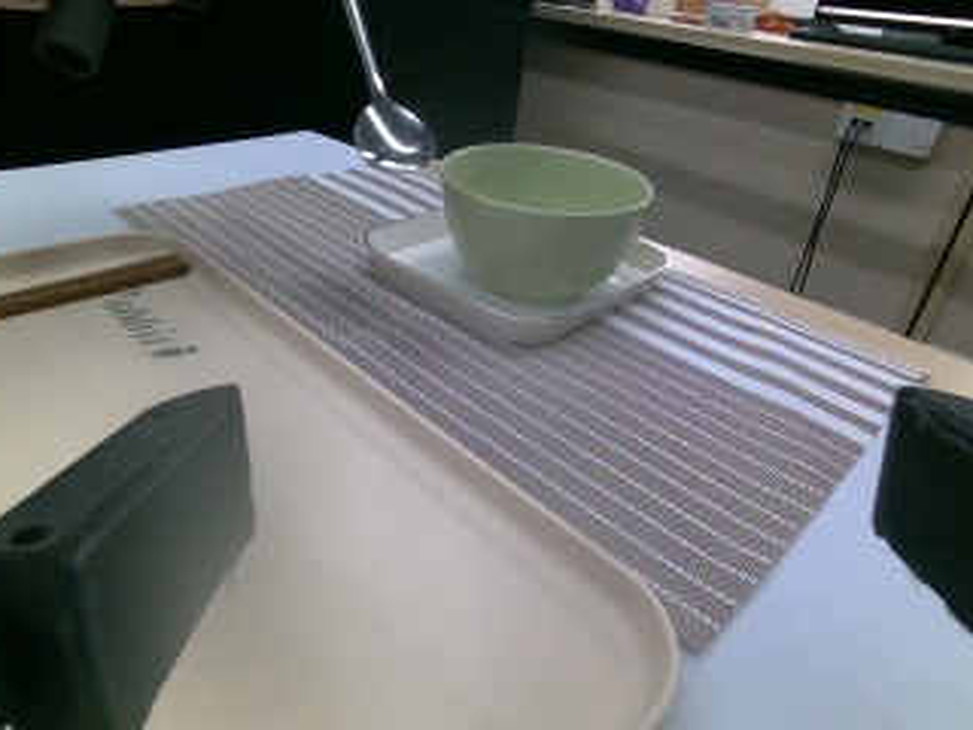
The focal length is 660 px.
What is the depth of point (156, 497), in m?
0.06
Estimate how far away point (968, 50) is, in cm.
132.0
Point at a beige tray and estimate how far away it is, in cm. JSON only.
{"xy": [427, 609], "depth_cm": 20.0}
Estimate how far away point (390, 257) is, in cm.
41.4
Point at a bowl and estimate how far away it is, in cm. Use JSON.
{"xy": [551, 257], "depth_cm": 34.0}
